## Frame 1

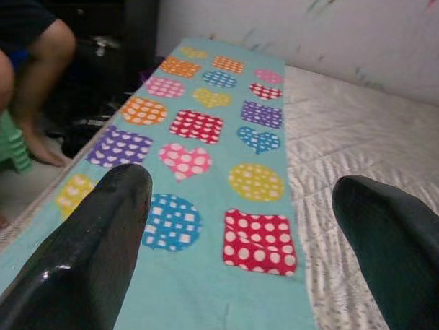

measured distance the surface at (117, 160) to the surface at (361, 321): 557 mm
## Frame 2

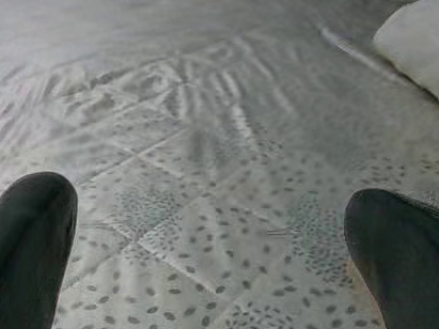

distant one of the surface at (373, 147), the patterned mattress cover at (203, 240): the surface at (373, 147)
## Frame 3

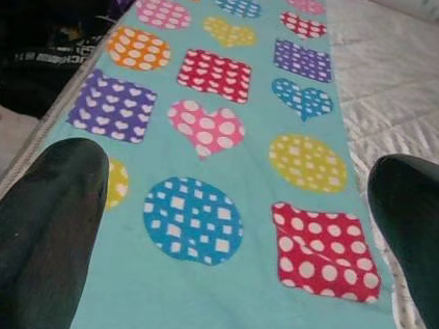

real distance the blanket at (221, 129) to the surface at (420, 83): 624 mm
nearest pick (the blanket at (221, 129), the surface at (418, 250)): the surface at (418, 250)
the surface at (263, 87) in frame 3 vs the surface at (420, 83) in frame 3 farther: the surface at (420, 83) in frame 3
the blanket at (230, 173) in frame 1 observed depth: 694 mm
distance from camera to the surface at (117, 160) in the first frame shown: 651 mm
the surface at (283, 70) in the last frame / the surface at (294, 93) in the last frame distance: 78 mm
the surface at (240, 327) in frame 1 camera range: 422 mm
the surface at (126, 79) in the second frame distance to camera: 666 mm
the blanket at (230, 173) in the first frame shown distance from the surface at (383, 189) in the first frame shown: 612 mm
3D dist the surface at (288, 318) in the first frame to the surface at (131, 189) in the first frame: 452 mm
